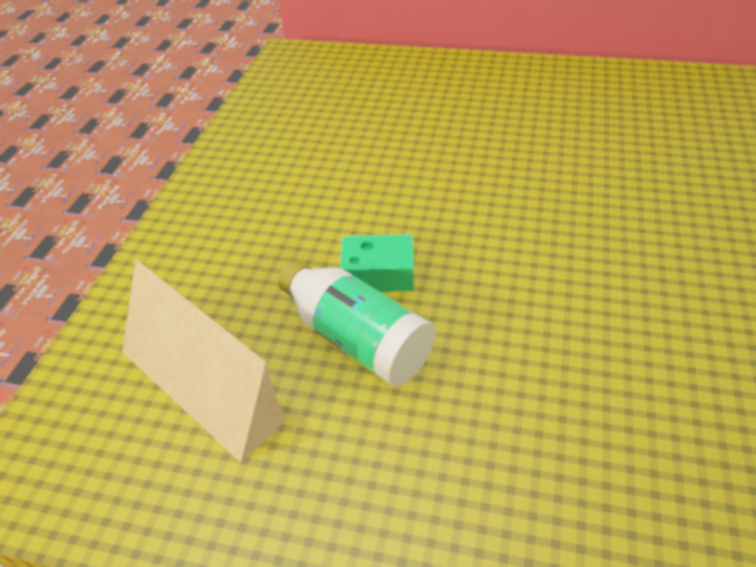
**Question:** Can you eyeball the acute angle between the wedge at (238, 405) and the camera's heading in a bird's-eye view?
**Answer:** Approximately 44 deg.

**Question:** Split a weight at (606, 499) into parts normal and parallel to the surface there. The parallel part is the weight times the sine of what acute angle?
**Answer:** Approximately 0 deg.

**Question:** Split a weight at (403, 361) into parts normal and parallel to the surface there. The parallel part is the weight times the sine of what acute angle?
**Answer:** Approximately 90 deg.

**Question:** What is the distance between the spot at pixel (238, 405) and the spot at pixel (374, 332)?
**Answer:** Approximately 11.1 centimetres.

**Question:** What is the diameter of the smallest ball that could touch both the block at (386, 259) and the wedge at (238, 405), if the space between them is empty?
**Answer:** Approximately 12.4 centimetres.

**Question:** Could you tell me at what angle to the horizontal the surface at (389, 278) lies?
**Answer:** Approximately 90 deg.

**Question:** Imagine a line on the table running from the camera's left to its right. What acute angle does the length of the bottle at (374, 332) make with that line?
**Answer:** Approximately 41 deg.

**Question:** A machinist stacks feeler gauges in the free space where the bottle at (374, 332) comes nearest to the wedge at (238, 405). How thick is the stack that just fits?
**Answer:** Approximately 6.7 centimetres.

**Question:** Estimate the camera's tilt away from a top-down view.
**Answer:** Approximately 44 deg.

